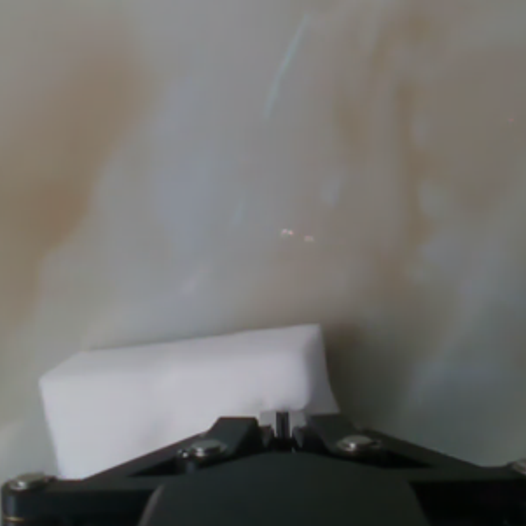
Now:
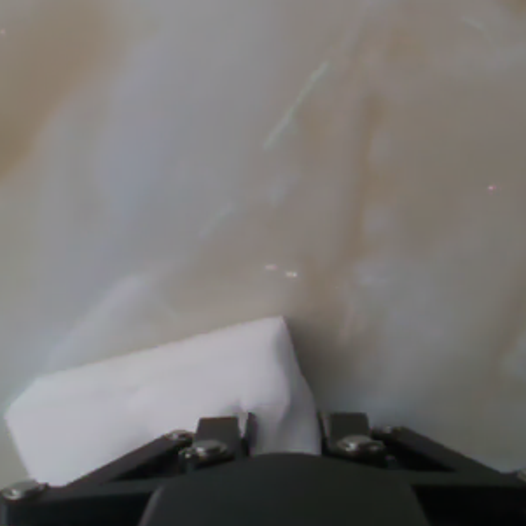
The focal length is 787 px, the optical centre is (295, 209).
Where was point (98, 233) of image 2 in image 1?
[160, 263]
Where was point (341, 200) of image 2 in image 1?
[388, 186]
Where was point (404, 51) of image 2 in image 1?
[423, 31]
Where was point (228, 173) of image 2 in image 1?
[273, 182]
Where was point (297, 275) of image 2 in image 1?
[359, 266]
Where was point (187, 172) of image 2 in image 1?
[234, 188]
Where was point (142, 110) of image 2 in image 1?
[179, 139]
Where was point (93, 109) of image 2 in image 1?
[132, 146]
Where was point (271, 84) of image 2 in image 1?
[299, 89]
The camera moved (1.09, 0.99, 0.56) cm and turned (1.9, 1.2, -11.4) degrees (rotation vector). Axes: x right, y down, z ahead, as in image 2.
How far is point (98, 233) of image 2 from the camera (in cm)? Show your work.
In image 1: (160, 263)
Lens distortion: small
Without the rotation = (160, 263) rotated by (-1.9, -1.2, 11.4) degrees = (132, 260)
Parallax in x = 132 - 98 = 34 px
Pixels from centre = 132 - 295 = -163 px
Depth = (focal length · move right - pixels from centre · move ahead) / parallax = (787 · 1.09 - (-163) · 0.56) / 34 = (857.83 - (-91.28)) / 34 = 949.11 / 34 = 27.9 cm
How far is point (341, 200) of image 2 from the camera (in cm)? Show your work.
In image 1: (388, 186)
Lens distortion: small
Without the rotation = (388, 186) rotated by (-1.9, -1.2, 11.4) degrees = (372, 229)
Parallax in x = 372 - 341 = 31 px
Pixels from centre = 372 - 295 = 77 px
Depth = (focal length · move right - pixels from centre · move ahead) / parallax = (787 · 1.09 - 77 · 0.56) / 31 = (857.83 - 43.12) / 31 = 814.71 / 31 = 26.3 cm
